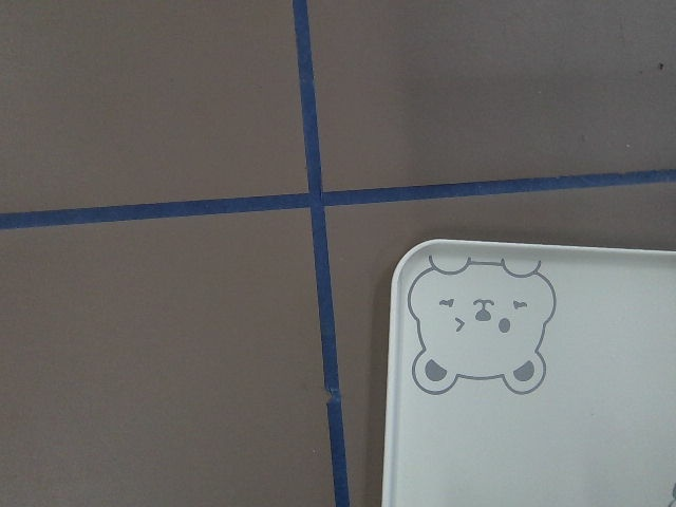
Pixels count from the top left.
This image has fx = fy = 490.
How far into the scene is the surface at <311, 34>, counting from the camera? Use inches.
It's roughly 13.4 in from the lens.
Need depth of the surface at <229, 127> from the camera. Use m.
The depth is 0.332 m.
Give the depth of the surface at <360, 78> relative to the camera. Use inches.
It's 13.6 in away.
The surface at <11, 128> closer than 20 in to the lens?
yes
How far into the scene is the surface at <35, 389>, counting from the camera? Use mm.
Around 314 mm.
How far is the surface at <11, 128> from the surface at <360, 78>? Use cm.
Roughly 23.1 cm in a straight line.
